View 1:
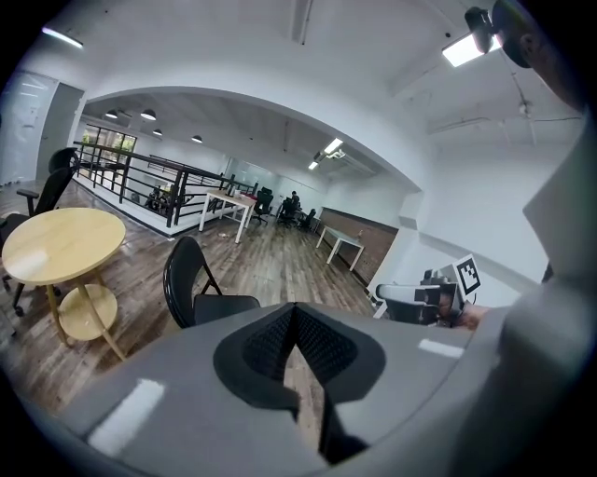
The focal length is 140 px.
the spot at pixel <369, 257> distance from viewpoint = 3.01 m
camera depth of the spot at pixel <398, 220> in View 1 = 2.48 m
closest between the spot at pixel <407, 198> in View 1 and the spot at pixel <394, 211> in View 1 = the spot at pixel <407, 198> in View 1
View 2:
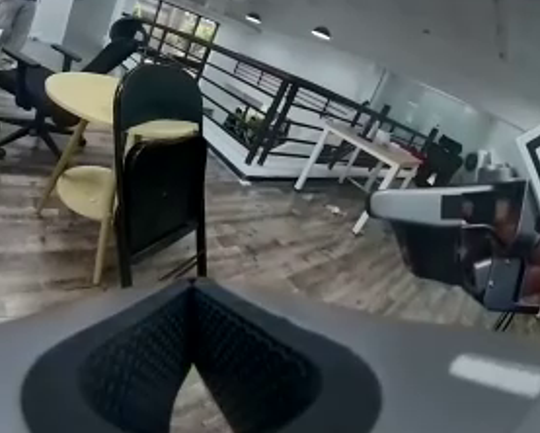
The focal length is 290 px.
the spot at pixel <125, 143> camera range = 0.77 m
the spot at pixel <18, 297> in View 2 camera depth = 0.83 m
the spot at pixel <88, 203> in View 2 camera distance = 1.02 m
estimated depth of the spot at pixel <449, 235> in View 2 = 0.24 m
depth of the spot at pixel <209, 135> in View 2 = 2.94 m
